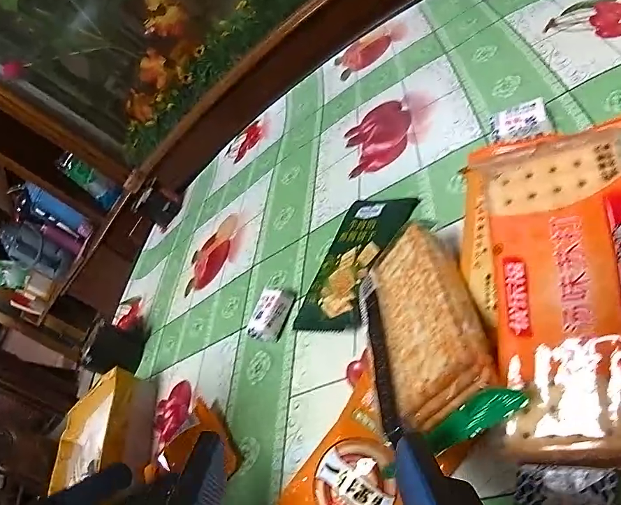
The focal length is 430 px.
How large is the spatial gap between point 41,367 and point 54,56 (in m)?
3.016

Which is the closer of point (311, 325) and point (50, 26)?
point (311, 325)

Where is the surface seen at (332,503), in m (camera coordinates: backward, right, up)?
(-0.158, 0.009, -0.104)

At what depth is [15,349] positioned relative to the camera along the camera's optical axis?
3207 mm

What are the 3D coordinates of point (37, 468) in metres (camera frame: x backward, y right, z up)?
(-0.797, -0.680, -0.496)

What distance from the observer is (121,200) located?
146.4 centimetres

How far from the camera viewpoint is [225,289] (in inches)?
14.07

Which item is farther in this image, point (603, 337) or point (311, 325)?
point (311, 325)

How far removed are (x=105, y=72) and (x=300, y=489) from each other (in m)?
1.415

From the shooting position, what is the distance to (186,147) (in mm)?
1335

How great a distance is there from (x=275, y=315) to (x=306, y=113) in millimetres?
279

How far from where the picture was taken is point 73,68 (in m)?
1.180

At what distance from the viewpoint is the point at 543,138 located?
14.2cm

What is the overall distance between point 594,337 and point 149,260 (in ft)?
1.909

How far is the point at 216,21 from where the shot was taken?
1113 mm

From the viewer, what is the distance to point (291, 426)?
0.213 m

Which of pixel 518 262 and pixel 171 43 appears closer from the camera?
pixel 518 262

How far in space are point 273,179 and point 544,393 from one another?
0.340 meters

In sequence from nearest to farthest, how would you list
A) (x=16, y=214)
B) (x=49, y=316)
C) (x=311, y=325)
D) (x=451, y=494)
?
(x=451, y=494), (x=311, y=325), (x=16, y=214), (x=49, y=316)

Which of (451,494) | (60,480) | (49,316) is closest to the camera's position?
(451,494)

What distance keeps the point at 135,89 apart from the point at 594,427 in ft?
4.742

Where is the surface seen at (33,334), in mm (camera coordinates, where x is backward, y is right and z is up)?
(-2016, -1553, -397)

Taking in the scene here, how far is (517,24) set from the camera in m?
0.275
